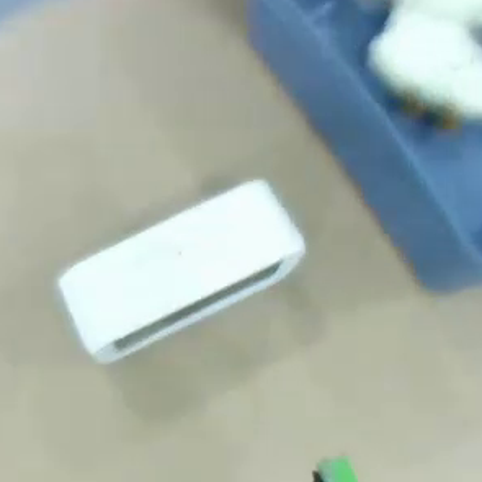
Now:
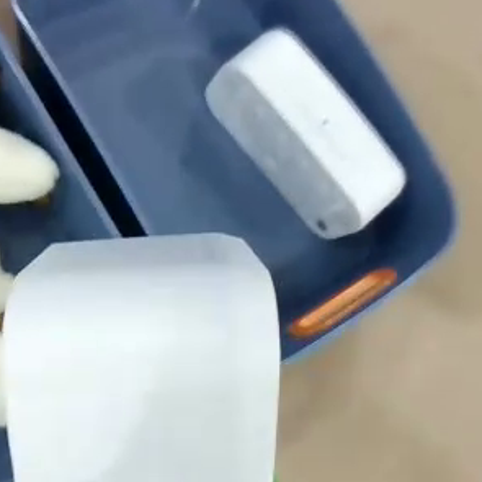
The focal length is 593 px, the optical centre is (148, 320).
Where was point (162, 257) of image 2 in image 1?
moved
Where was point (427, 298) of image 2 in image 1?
out of view
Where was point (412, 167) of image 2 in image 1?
out of view
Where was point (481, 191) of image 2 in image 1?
out of view
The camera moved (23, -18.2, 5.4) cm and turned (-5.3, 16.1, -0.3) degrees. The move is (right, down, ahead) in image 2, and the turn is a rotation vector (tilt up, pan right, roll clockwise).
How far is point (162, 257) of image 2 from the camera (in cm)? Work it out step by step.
In image 1: it moved, so can't triangulate
Depth by eye: about 10.4 cm
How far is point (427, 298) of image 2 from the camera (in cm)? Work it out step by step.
In image 1: out of view, so can't triangulate
Depth by eye: about 44.9 cm
